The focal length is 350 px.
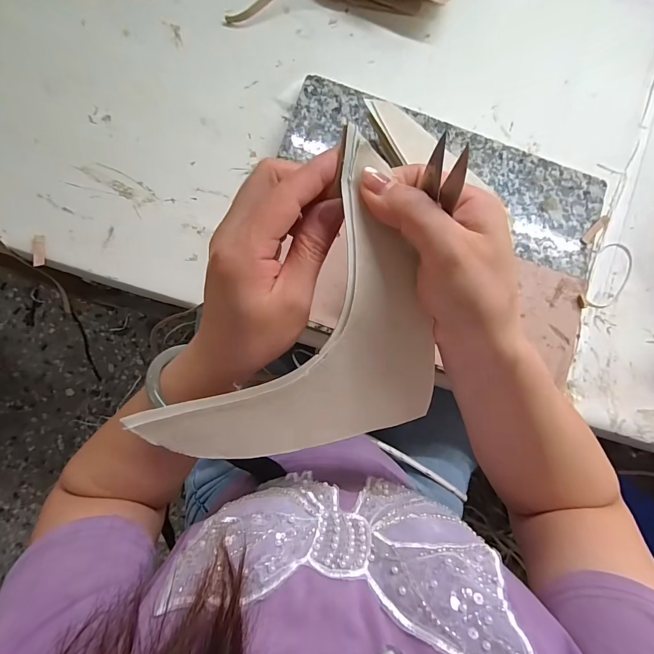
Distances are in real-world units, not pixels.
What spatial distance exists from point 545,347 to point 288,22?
1.631ft

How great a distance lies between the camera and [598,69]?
1.555 feet

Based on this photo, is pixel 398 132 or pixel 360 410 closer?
pixel 360 410

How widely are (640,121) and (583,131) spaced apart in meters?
0.08

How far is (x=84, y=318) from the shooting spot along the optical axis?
104.3 centimetres

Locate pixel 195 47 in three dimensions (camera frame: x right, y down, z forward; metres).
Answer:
(-0.158, -0.336, 0.422)

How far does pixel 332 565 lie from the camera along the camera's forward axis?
0.21m

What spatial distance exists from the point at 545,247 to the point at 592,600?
1.099ft

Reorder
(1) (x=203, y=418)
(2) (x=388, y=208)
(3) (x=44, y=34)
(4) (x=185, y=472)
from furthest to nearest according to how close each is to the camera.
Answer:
1. (3) (x=44, y=34)
2. (4) (x=185, y=472)
3. (1) (x=203, y=418)
4. (2) (x=388, y=208)

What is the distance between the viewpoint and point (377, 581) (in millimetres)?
207

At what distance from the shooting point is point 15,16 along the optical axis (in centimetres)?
41.0

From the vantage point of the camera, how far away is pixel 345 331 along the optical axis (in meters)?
0.19

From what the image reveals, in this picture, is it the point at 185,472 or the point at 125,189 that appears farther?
the point at 125,189

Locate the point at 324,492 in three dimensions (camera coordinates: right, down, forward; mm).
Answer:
(-2, 122, 257)

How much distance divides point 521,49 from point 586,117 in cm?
12.4

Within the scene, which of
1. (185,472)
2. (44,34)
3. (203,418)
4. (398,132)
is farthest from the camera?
(44,34)

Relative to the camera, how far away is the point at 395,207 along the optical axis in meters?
0.17

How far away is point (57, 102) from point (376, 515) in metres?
0.53

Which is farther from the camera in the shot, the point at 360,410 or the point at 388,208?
the point at 360,410

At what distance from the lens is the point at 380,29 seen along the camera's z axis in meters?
0.44

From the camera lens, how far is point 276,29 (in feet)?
1.42

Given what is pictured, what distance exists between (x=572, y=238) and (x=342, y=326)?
14.36 inches

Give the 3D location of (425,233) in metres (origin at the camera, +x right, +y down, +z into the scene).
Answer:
(0.047, -0.045, 0.169)
